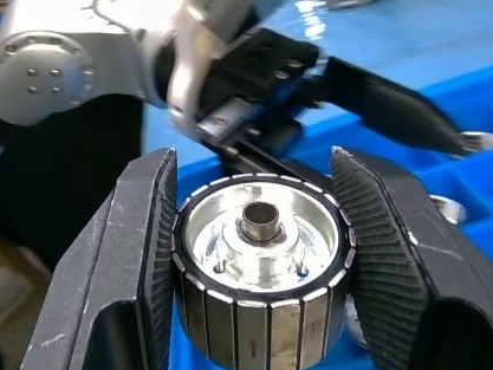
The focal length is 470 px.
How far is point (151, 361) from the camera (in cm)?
6.5
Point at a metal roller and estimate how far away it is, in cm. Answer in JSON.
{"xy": [265, 244], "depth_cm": 8.1}
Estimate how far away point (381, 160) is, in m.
0.089
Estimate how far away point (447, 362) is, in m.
0.062
